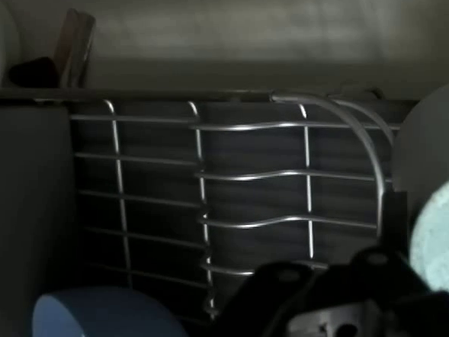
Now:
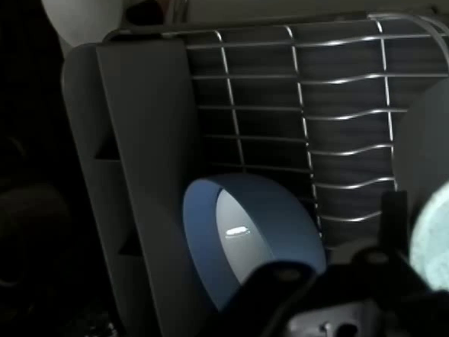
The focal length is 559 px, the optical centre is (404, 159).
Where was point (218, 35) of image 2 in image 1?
[110, 106]
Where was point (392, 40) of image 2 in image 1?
[318, 128]
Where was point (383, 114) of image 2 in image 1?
[302, 222]
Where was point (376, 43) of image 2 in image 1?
[299, 131]
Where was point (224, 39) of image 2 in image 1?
[117, 111]
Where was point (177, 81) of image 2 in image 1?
[50, 160]
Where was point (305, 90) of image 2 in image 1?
[208, 184]
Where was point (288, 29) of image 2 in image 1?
[193, 106]
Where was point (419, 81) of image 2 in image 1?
[350, 182]
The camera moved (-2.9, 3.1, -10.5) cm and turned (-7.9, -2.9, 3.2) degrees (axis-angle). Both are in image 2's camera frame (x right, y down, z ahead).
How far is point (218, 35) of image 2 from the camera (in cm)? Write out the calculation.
In image 1: (110, 106)
Lens distortion: small
With the camera's turn undone = (110, 106) rotated by (7.9, 2.9, -3.2) degrees = (135, 45)
Disparity in x = 135 - 218 = -83 px
Pixels from centre = 135 - 404 = -269 px
Depth = (focal length * move right - pixels from centre * move ahead) / disparity = (559 * (-2.9) - (-269) * (-10.5)) / (-83) = (-1621.1 - 2824.5) / (-83) = -4445.6 / (-83) = 53.6 cm
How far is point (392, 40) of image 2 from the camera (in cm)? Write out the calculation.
In image 1: (318, 128)
Lens distortion: small
With the camera's turn undone = (318, 128) rotated by (7.9, 2.9, -3.2) degrees = (342, 54)
Disparity in x = 342 - 392 = -50 px
Pixels from centre = 342 - 404 = -62 px
Depth = (focal length * move right - pixels from centre * move ahead) / disparity = (559 * (-2.9) - (-62) * (-10.5)) / (-50) = (-1621.1 - 651) / (-50) = -2272.1 / (-50) = 45.4 cm
